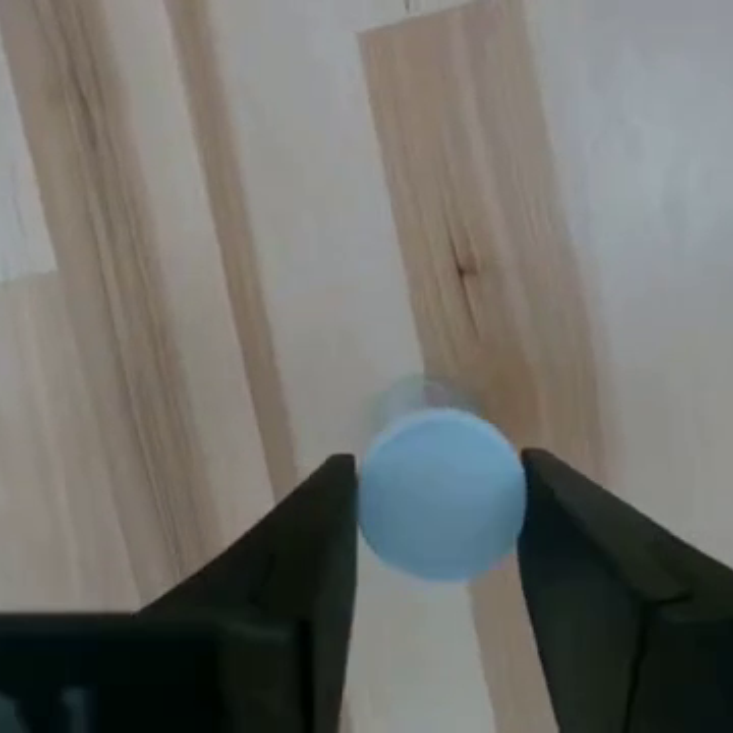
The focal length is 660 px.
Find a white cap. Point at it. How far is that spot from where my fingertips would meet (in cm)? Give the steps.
Where the fingertips would meet: pixel (431, 479), depth ≈ 10.9 cm
White cap: pixel (440, 495), depth ≈ 9.5 cm
Ahead = object depth - fingertip depth = 9.5 - 10.9 = -1.4 cm
Right of the fingertips ≈ 0.0 cm
Down from the fingertips ≈ 0.0 cm
Total distance = √(ahead² + right² + down²) = √((-1.4)² + 0.0² + 0.0²) = 1.4 cm
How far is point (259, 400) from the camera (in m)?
0.164
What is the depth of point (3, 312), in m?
0.171
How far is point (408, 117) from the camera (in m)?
0.149
